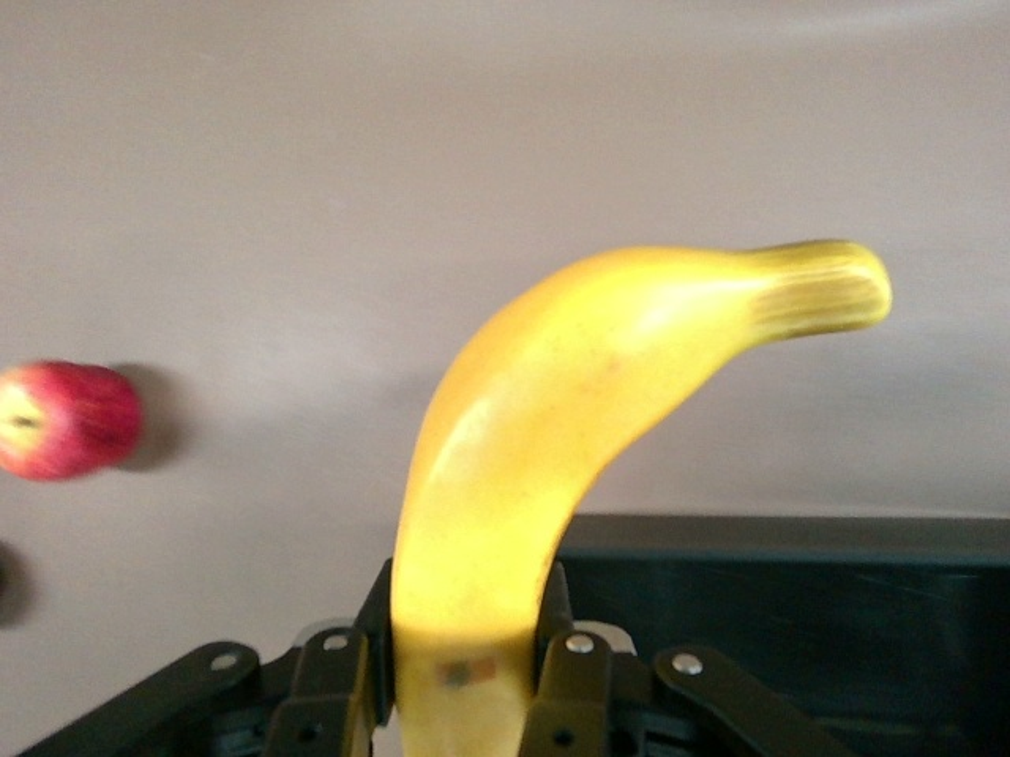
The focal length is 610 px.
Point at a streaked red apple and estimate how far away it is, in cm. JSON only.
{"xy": [63, 417], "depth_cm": 32.5}
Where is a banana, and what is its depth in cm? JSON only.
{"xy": [537, 428], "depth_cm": 11.6}
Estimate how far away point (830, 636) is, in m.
0.337
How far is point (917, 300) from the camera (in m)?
0.330
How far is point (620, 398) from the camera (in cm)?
11.6
